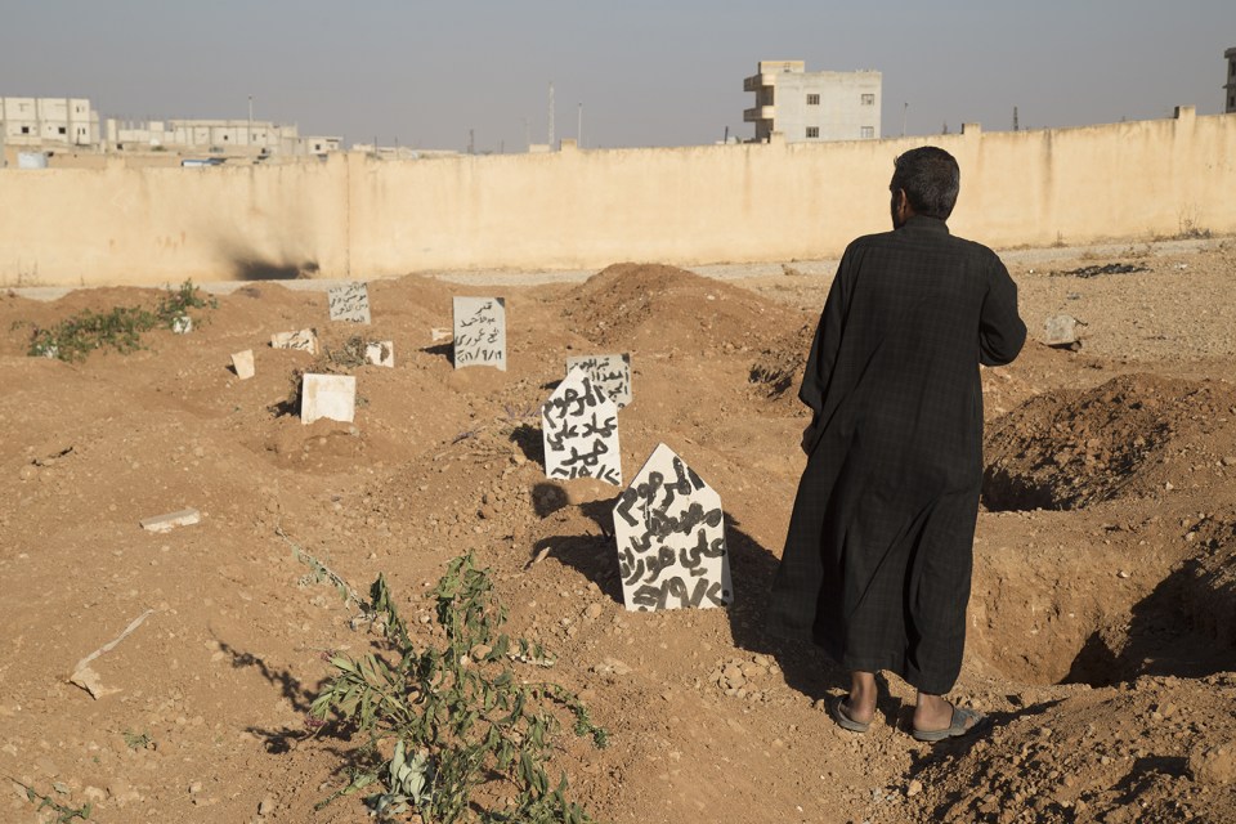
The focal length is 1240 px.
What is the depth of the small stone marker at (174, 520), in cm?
653.1
